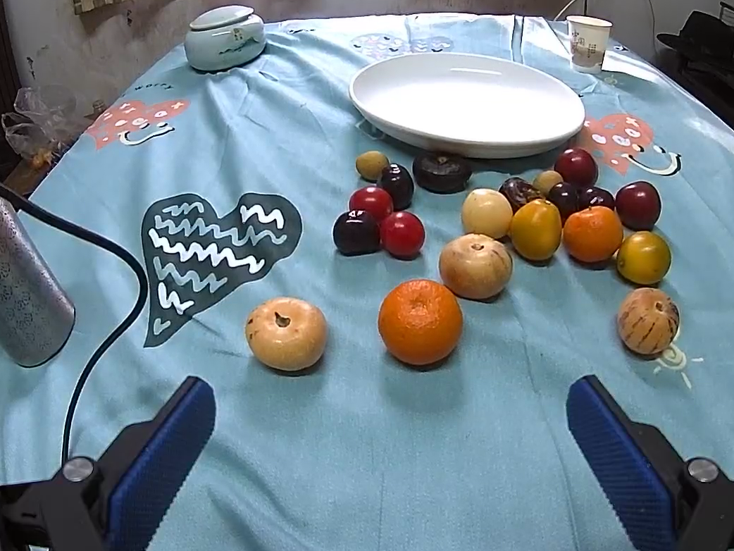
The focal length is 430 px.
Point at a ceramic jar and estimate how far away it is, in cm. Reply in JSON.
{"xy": [225, 37], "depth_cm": 57.6}
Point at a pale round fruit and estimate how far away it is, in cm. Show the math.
Pixel: (286, 333)
Edges: (244, 335), (327, 335)
Apparent size = 327 - 244 = 83 px
Actual size: about 4.6 cm
Depth = focal length * actual size / apparent size = 430 * 4.6 / 83 = 23.8 cm
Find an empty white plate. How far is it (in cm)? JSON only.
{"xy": [468, 104], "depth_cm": 47.3}
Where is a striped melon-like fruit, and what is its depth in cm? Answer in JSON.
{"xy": [649, 319], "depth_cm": 22.0}
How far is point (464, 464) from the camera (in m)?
0.19
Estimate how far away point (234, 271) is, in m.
0.29
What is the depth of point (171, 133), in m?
0.45
